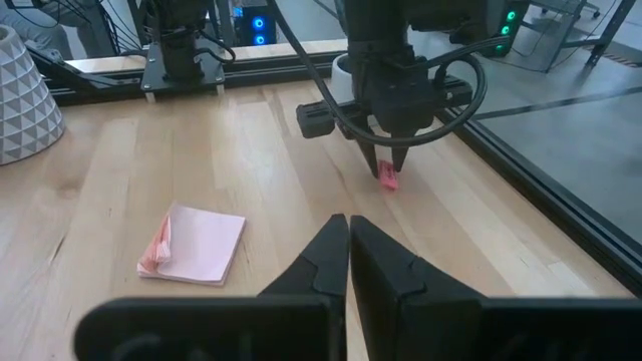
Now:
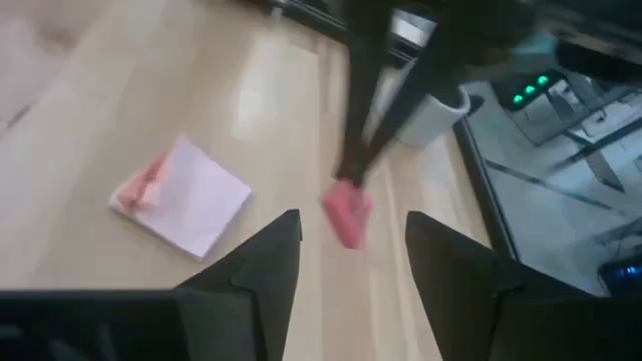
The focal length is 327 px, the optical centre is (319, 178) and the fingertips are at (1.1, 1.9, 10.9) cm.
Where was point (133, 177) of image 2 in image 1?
[149, 247]
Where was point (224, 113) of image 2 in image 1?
[203, 176]
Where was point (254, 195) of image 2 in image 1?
[249, 220]
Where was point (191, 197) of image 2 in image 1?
[196, 241]
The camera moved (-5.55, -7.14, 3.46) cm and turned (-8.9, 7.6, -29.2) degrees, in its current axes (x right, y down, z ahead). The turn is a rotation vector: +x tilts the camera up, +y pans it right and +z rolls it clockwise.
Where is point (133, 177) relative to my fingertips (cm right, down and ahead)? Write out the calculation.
In image 1: (149, 247)
Lens distortion: small
With the camera's turn undone = (149, 247) rotated by (8.9, -7.6, 29.2) degrees = (91, 91)
Shift in y = 91 - 177 = -86 px
Pixels from centre = 91 - 178 = -87 px
Depth = (focal length · move down - pixels from centre · move ahead) / shift = (327 · (-7.14) - (-87) · 3.46) / (-86) = (-2334.78 - (-301.02)) / (-86) = -2033.76 / (-86) = 23.6 cm
Right of the camera = (x - centre x) · depth / focal length = (133 - 319) · 23.6 / 327 = -13.4 cm
Down from the camera = (y - centre y) · depth / focal length = (177 - 178) · 23.6 / 327 = -0.1 cm
Offset = (right, down, depth) - fingertips = (-13.4, -0.1, 23.6) - (1.1, 1.9, 10.9) = (-14.5, -2.0, 12.7) cm
Between the fingers? no
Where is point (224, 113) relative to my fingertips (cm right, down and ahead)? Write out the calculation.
In image 1: (203, 176)
Lens distortion: small
With the camera's turn undone = (203, 176) rotated by (8.9, -7.6, 29.2) degrees = (180, 52)
Shift in y = 52 - 113 = -61 px
Pixels from centre = 52 - 178 = -126 px
Depth = (focal length · move down - pixels from centre · move ahead) / shift = (327 · (-7.14) - (-126) · 3.46) / (-61) = (-2334.78 - (-435.96)) / (-61) = -1898.82 / (-61) = 31.1 cm
Right of the camera = (x - centre x) · depth / focal length = (224 - 319) · 31.1 / 327 = -9.0 cm
Down from the camera = (y - centre y) · depth / focal length = (113 - 178) · 31.1 / 327 = -6.2 cm
Offset = (right, down, depth) - fingertips = (-9.0, -6.2, 31.1) - (1.1, 1.9, 10.9) = (-10.1, -8.1, 20.2) cm
Between the fingers? no
